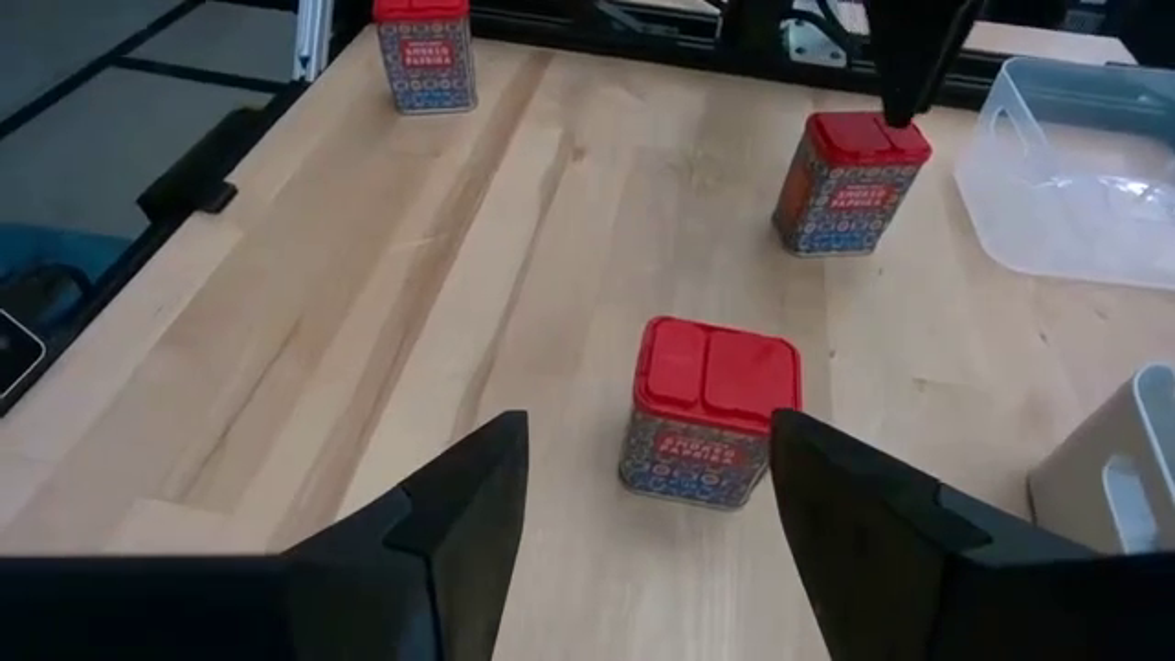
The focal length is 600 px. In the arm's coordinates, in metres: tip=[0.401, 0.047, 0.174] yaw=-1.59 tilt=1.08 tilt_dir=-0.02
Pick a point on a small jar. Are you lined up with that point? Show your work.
Small jar: pixel (716, 373)
Where the gripper would land if it went straight down: (607, 660)
Gap right in the picture ≈ 0.040 m
Gap up in the picture ≈ 0.085 m
Picture right, in the arm's axes = (cos(yaw), sin(yaw)) = (cos(-1.59), sin(-1.59)) = (-0.019, -1.000)
Picture up, in the arm's axes = (-sin(yaw), cos(yaw)) = (1.000, -0.019)
Move = gap right · picture right + gap up · picture up = 0.040 · (-0.019, -1.000) + 0.085 · (1.000, -0.019) = (0.084, -0.042) m
New position = tip + move = (0.401, 0.047) + (0.084, -0.042) = (0.485, 0.005) m
Distance to move = √(0.084² + (-0.042)²) = 0.094 m
Lined up (within 0.02 m)? 0.094 ≥ 0.02, so no
